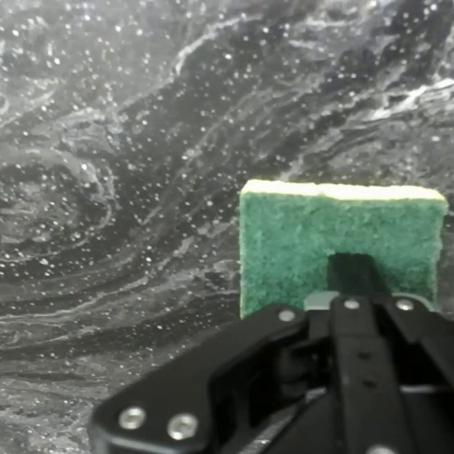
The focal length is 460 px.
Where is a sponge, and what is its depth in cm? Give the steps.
Position in the image: (335, 227)
Edge pixels: (239, 249), (442, 246)
Span in pixels = √((442 - 239)² + (249 - 246)²) = 203 px
Actual span ≈ 7.2 cm
Depth = focal length · actual span / span in pixels = 460 · 7.2 / 203 = 16.3 cm
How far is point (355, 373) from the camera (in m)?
0.092
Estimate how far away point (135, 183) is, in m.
0.177
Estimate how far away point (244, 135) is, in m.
0.166
